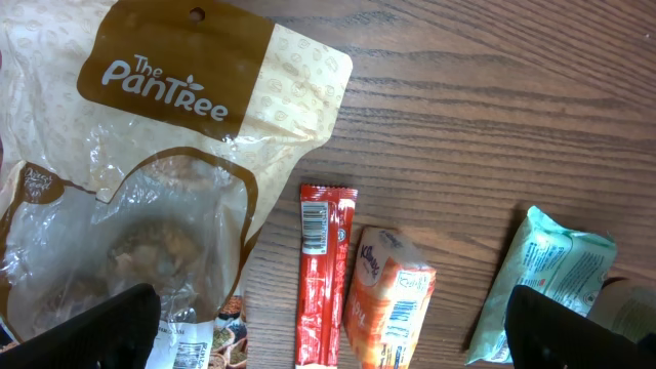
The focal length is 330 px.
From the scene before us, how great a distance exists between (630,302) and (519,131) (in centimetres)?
16.7

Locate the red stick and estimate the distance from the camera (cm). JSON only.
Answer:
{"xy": [327, 246], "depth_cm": 20.1}

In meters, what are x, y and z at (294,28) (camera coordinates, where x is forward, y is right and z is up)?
(0.176, -0.018, 0.083)

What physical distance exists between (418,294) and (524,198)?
0.124 m

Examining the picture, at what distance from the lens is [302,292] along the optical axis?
0.210m

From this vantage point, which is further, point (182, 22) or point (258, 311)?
point (258, 311)

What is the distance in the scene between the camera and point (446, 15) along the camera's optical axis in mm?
192

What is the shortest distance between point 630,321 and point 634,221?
3.12 inches

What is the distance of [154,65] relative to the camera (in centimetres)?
14.7

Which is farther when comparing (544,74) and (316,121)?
(544,74)

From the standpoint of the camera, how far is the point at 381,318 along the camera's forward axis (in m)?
0.177

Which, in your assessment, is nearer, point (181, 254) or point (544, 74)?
point (181, 254)

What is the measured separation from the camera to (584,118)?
0.232 meters

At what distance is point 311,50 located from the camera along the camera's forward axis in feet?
0.549

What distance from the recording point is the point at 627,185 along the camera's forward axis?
256 millimetres

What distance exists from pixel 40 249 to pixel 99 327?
0.456 feet

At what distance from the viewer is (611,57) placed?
22.3 centimetres

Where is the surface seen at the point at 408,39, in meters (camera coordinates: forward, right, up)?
(0.191, 0.046, 0.084)
